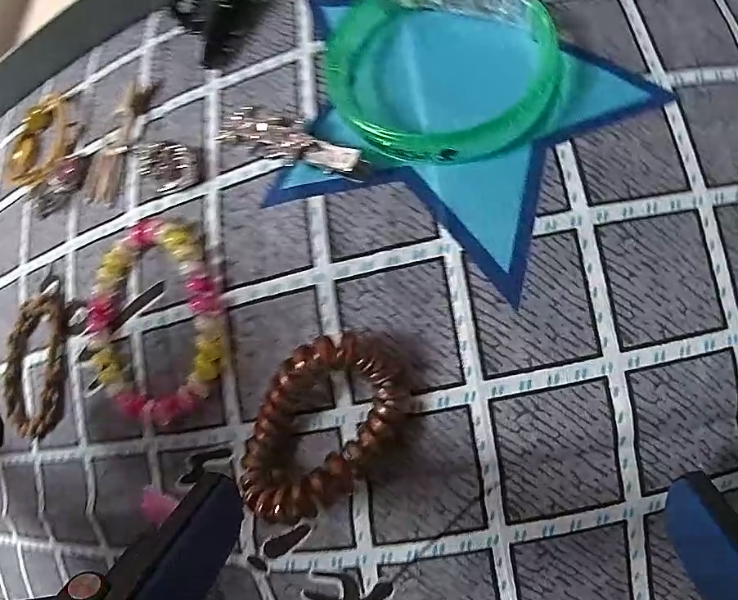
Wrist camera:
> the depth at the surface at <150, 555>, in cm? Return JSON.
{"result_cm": 7.7}
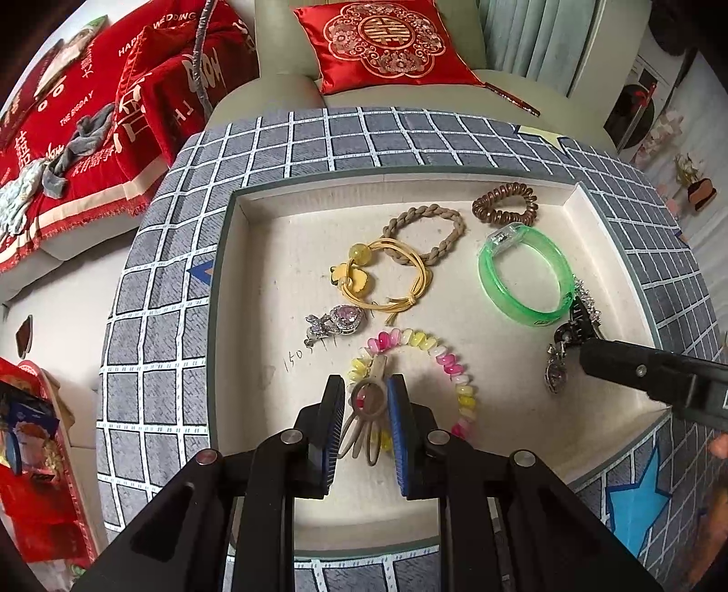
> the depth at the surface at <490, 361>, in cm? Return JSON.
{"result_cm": 15.2}
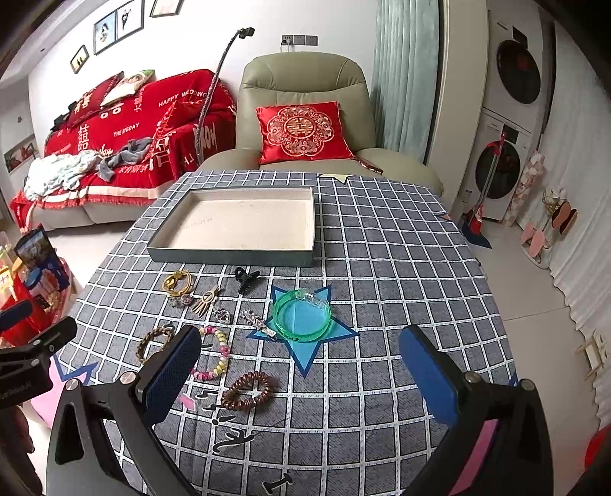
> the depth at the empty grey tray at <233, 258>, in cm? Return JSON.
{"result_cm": 36.4}
